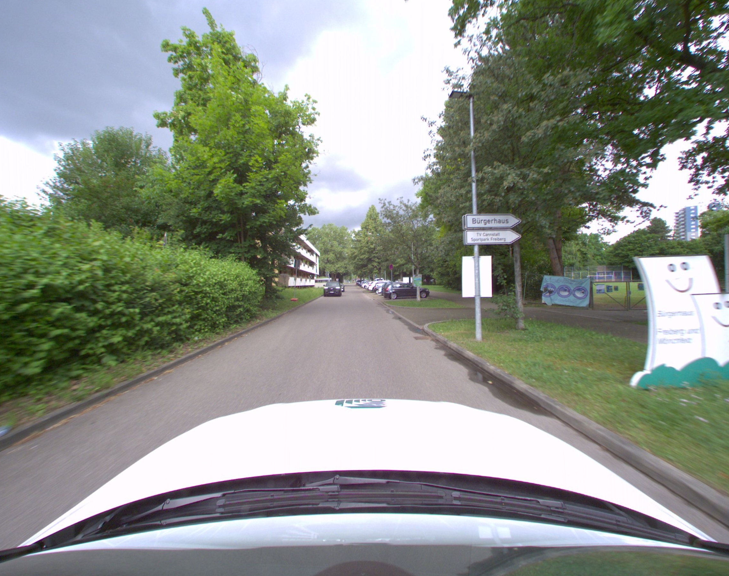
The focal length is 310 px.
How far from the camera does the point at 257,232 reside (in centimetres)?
1536

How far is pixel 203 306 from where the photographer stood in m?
7.79

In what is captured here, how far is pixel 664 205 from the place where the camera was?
1756cm

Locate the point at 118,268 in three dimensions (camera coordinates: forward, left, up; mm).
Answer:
(5320, 4331, 342)

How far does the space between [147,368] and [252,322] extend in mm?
6132

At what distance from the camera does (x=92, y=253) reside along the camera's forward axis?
4979 mm

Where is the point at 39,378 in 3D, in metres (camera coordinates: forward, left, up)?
(3.82, 4.12, -1.13)

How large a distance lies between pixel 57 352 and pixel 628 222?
28034 mm

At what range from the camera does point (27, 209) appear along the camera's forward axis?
5.70 m

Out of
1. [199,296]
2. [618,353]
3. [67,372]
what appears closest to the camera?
[67,372]

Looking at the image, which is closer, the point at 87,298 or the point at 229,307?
the point at 87,298

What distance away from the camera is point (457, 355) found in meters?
7.08

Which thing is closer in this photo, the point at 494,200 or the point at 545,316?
the point at 494,200

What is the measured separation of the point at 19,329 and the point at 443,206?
31.9 ft

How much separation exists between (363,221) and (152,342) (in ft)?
142

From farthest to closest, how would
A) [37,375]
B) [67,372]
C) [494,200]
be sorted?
[494,200] > [67,372] > [37,375]

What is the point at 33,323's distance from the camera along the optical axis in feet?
12.3

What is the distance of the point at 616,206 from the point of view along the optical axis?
19535 mm

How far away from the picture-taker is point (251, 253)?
14.3 meters

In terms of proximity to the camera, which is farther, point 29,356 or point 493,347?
point 493,347

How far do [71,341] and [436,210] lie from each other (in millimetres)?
9210

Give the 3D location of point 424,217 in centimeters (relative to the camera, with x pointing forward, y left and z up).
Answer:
(2088, -399, 469)

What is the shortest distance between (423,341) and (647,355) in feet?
15.0
